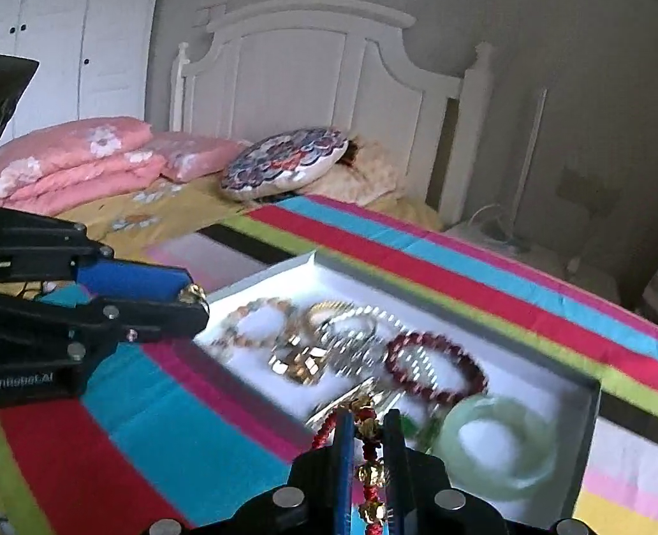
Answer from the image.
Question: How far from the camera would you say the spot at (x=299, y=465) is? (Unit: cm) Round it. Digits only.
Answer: 9

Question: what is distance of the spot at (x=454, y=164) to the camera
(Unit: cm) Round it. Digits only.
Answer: 113

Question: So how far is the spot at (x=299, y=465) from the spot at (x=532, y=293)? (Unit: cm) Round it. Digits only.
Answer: 43

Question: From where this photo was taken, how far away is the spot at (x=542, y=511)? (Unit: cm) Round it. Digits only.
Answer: 17

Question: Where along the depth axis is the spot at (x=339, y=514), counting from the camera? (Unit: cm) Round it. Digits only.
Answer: 7

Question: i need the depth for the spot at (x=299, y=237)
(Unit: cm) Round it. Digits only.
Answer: 51

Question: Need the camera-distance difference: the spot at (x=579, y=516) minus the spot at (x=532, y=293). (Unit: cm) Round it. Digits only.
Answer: -27

